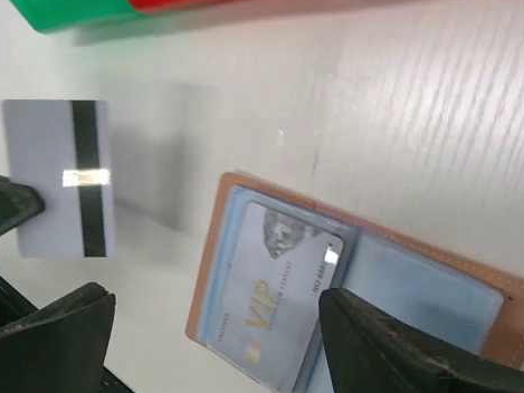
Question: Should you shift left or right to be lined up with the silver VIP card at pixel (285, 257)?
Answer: right

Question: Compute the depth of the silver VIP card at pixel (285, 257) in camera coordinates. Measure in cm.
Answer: about 21.2cm

